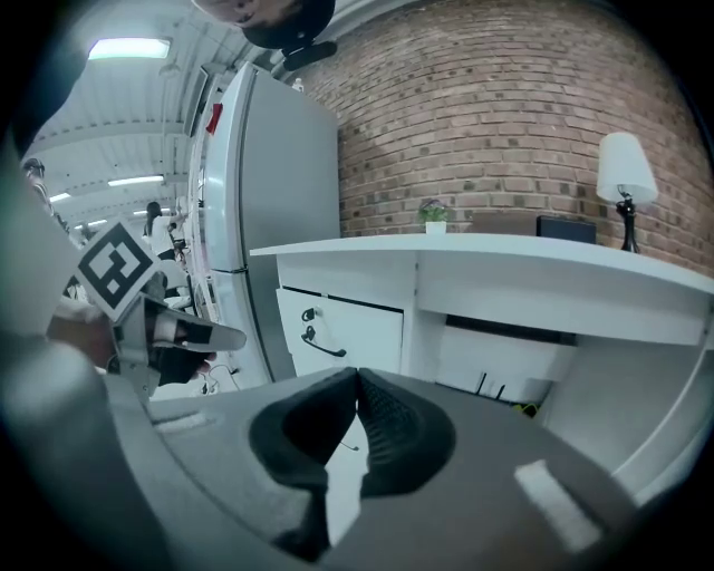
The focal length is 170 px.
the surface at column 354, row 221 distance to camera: 33.8 inches
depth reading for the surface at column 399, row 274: 7.9 inches
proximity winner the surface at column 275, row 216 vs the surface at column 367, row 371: the surface at column 367, row 371
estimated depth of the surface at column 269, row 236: 21.2 inches
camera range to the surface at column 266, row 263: 21.4 inches
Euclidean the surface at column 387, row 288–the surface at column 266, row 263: 19.5 inches
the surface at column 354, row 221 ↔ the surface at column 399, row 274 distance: 29.2 inches
